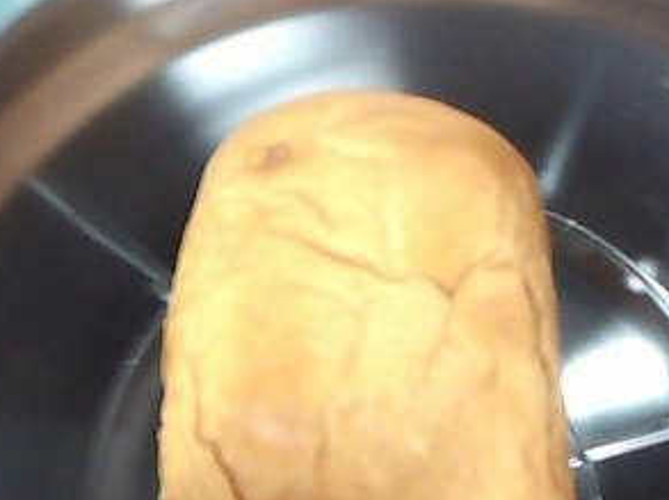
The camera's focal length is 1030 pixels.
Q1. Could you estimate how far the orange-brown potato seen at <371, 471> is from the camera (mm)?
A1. 100 millimeters

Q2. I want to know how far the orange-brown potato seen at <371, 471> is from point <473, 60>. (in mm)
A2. 64 millimeters

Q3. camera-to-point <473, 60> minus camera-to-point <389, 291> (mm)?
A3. 34 millimeters

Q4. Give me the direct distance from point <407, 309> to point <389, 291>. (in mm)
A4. 3 millimeters

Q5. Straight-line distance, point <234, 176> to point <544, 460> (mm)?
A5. 47 millimeters

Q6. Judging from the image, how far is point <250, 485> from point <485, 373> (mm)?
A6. 26 millimeters

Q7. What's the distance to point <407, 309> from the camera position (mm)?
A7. 105 millimeters

